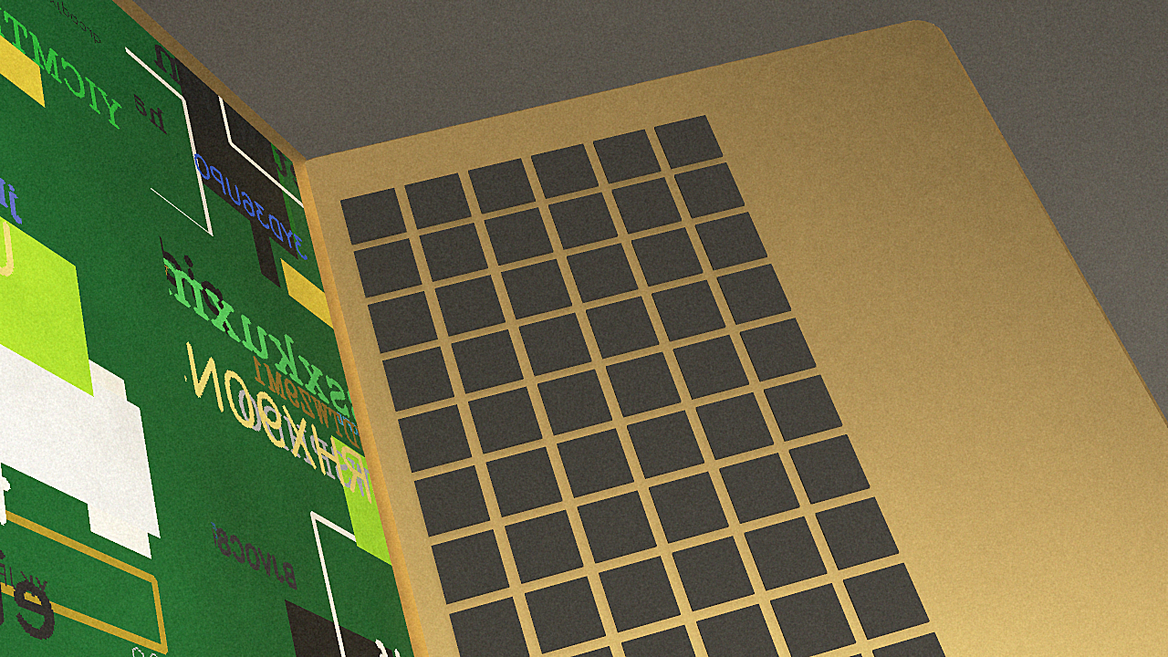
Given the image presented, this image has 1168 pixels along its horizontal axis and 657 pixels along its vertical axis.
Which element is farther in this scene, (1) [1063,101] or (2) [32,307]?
(1) [1063,101]

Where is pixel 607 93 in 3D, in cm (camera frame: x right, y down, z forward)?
(0.7, -7.1, 47.5)

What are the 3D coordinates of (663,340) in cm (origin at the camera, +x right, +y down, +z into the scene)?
(2.2, 0.3, 42.6)

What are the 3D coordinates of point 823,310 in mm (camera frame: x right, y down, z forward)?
(66, -5, 431)

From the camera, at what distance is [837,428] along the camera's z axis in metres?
0.41

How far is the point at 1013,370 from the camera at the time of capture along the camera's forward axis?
42.0cm

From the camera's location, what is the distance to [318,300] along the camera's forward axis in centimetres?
41.9

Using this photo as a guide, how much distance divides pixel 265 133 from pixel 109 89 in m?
0.09

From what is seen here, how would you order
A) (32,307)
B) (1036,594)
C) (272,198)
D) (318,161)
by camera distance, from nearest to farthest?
(32,307), (1036,594), (272,198), (318,161)

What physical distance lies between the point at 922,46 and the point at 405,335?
186 mm

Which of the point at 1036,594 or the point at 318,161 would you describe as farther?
the point at 318,161

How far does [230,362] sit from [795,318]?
15.7 centimetres

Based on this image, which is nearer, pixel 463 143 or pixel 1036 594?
pixel 1036 594

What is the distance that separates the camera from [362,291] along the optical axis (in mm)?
436

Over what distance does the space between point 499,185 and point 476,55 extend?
65 mm

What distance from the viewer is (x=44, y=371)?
0.28 m

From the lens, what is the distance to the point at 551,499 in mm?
399

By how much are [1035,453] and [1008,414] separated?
0.01 m

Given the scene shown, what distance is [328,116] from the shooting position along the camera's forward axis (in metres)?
0.49

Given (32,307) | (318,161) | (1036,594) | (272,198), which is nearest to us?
(32,307)

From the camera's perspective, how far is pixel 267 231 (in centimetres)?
40.8

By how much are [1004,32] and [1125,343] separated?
0.12 m

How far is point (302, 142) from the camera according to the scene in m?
0.48
